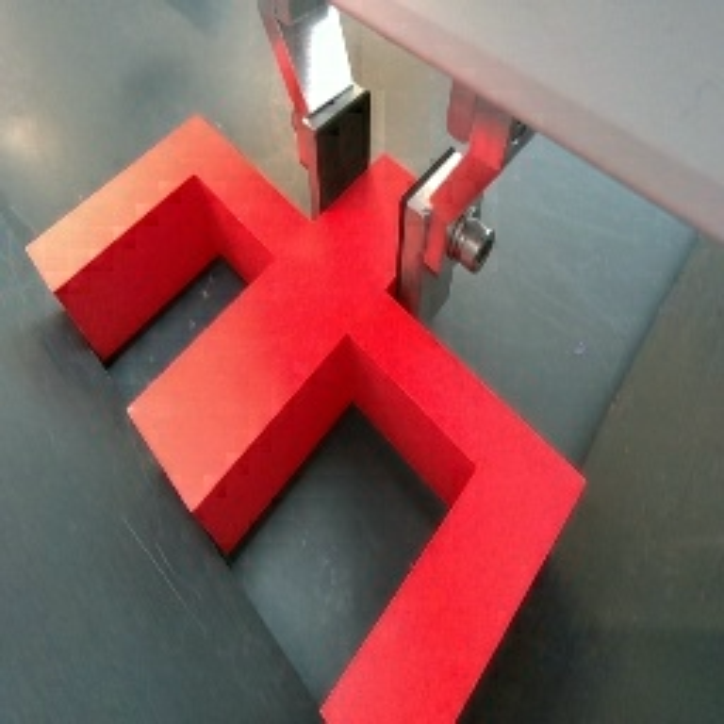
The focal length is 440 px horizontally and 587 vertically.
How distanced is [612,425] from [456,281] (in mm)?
67

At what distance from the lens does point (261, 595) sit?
13.1 centimetres

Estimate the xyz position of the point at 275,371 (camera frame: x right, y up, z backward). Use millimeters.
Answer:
(-23, -2, -128)

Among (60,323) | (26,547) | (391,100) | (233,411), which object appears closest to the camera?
(26,547)

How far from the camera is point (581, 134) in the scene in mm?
64

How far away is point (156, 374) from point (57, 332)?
0.109ft

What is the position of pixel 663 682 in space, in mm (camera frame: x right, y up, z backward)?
(64, -50, -90)

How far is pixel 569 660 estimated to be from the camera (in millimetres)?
105

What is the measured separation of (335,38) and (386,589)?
0.416ft

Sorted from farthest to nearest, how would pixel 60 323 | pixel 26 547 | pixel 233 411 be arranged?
pixel 60 323, pixel 233 411, pixel 26 547

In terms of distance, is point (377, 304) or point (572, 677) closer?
point (572, 677)

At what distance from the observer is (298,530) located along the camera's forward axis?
13.8cm

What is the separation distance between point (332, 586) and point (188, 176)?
0.393 ft

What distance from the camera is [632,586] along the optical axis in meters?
0.106

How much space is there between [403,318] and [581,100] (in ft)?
0.250

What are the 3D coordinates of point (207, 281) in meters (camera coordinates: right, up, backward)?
(-0.058, 0.024, -0.176)

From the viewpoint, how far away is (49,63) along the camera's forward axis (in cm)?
23.0

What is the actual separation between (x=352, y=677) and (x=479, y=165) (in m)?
0.095

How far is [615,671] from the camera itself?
3.82 inches

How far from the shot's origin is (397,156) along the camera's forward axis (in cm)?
19.6

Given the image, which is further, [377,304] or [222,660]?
[377,304]

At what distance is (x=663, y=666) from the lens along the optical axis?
0.092m
